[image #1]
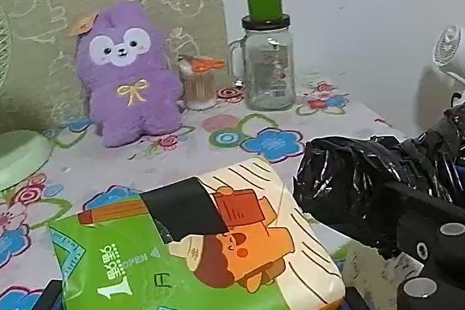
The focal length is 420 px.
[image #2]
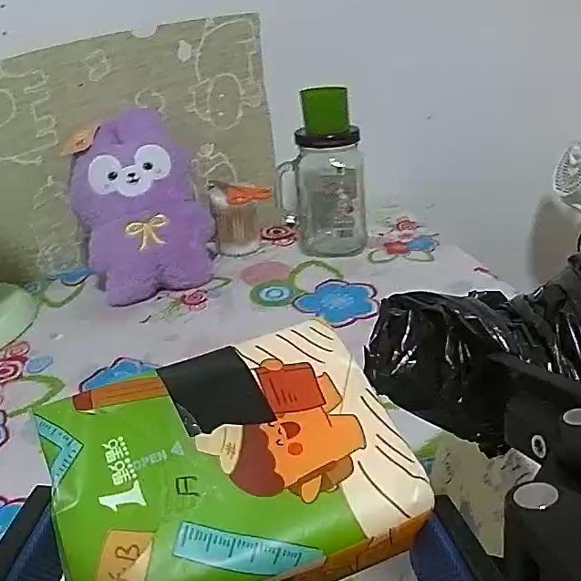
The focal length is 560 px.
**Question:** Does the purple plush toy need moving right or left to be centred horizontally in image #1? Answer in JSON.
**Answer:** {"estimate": "right"}

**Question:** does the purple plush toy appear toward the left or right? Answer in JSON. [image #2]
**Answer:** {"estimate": "left"}

